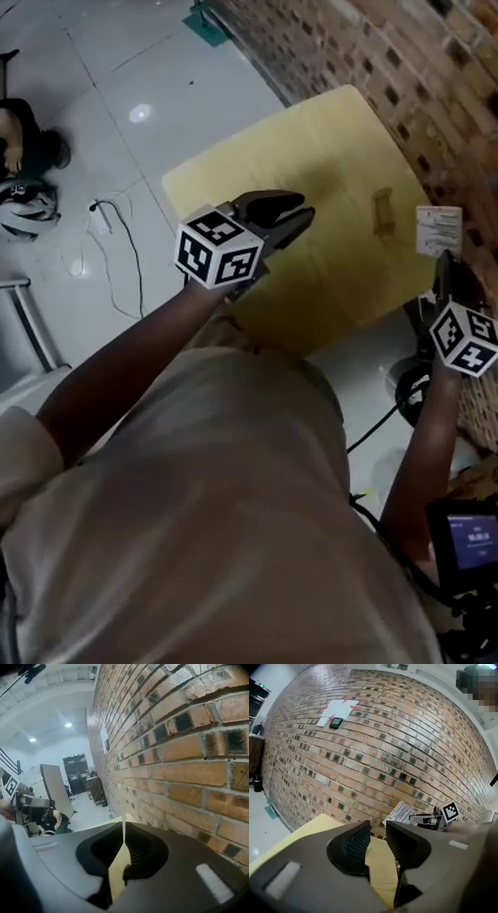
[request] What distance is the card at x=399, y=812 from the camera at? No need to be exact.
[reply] About 31cm.
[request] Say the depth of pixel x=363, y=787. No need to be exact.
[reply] About 47cm.
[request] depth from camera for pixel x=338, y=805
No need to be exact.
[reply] About 50cm.
